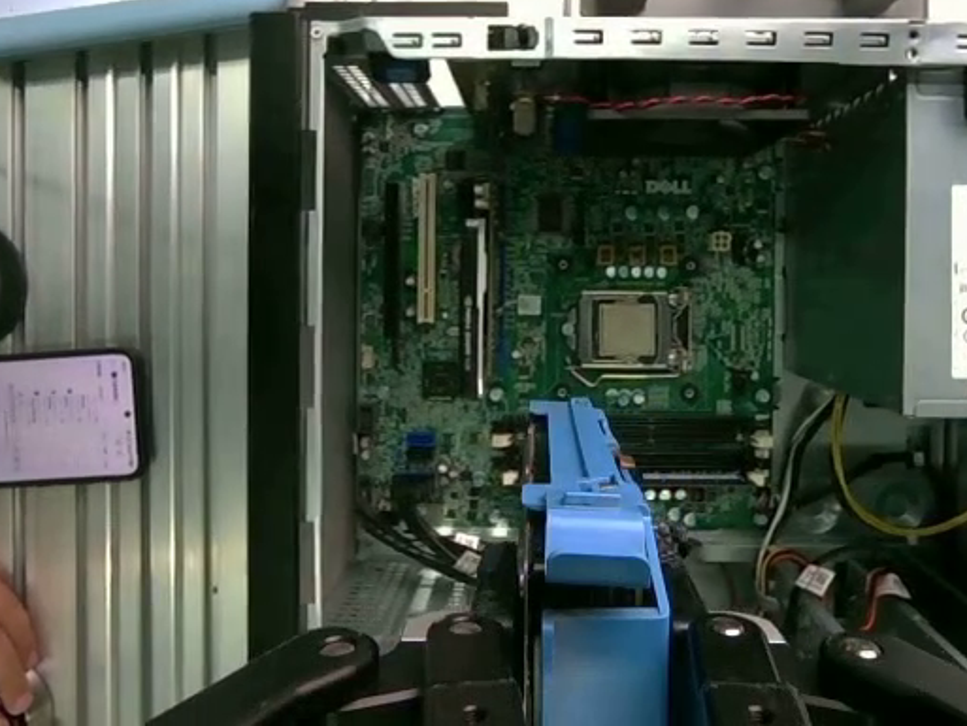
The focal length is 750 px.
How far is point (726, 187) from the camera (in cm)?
43.8
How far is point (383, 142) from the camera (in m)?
0.436
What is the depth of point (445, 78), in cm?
37.2
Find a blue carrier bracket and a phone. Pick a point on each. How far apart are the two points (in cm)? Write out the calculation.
Blue carrier bracket: pixel (606, 649), depth: about 12.3 cm
Phone: pixel (19, 419), depth: about 44.3 cm
Difference across the image: about 32.1 cm
Depth difference = 44.3 - 12.3 = 32.0 cm
Straight-line distance = sqrt(difference across the image^2 + depth difference^2) = sqrt(32.1^2 + 32.0^2) = 45.3 cm
